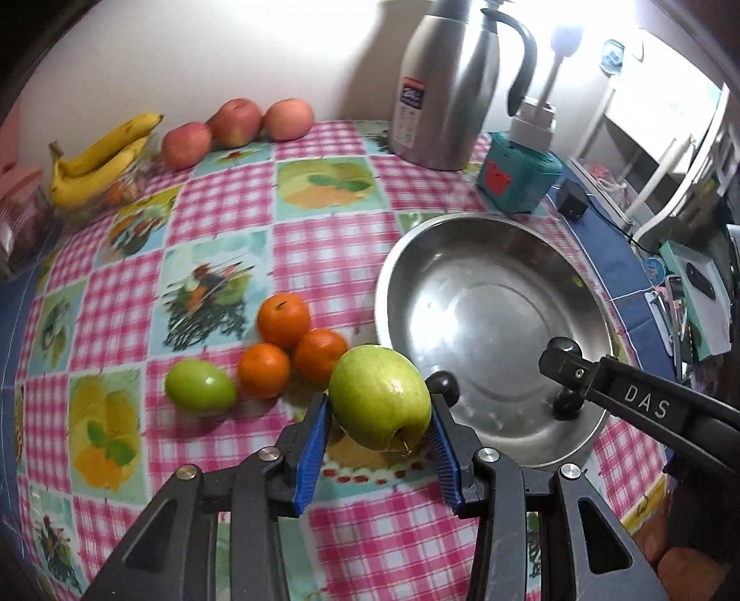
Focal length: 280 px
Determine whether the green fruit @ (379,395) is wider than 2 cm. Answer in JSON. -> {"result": true}
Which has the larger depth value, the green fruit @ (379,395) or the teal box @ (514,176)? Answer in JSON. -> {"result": "teal box"}
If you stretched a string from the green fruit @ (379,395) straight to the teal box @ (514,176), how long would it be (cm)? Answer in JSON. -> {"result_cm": 30.3}
